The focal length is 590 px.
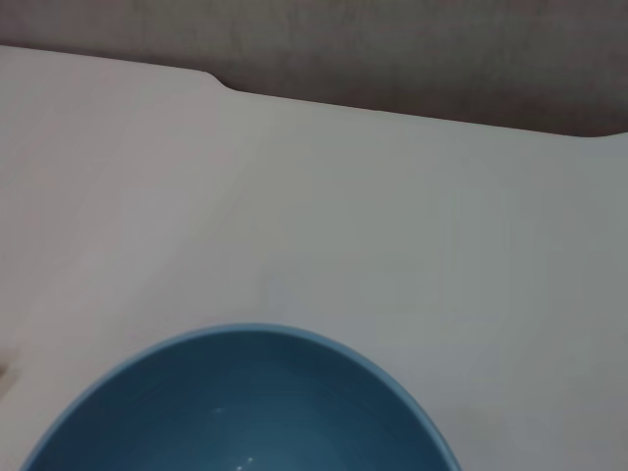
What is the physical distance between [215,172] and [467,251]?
21.6 centimetres

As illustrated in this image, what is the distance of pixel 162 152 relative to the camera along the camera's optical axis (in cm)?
51.5

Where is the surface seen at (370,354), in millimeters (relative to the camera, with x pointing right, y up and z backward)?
(28, -67, -337)

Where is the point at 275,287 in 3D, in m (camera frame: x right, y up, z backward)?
(-0.029, -0.033, -0.383)

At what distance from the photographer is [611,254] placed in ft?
1.21

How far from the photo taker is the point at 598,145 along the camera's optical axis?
17.41 inches

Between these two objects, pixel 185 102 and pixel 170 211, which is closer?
pixel 170 211

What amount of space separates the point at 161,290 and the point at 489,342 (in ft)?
0.69

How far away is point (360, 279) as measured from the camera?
379 millimetres

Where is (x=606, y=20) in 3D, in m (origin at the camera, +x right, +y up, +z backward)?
(0.201, 0.152, -0.421)

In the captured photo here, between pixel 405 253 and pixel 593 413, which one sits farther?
pixel 405 253

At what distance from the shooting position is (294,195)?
44.8cm

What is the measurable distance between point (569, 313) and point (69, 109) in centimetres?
49.3

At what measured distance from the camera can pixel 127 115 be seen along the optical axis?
568 millimetres

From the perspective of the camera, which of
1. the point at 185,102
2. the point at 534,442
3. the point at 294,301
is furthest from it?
the point at 185,102

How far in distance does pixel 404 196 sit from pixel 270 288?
0.12 m

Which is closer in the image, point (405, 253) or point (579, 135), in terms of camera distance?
point (405, 253)

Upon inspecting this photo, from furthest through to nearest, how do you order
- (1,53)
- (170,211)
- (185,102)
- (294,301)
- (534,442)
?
1. (1,53)
2. (185,102)
3. (170,211)
4. (294,301)
5. (534,442)

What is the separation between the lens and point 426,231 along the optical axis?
15.85 inches

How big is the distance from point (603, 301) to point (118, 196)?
0.36 meters

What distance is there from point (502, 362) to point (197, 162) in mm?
296

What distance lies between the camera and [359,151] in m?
0.48

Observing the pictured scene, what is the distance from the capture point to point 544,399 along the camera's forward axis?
11.98 inches
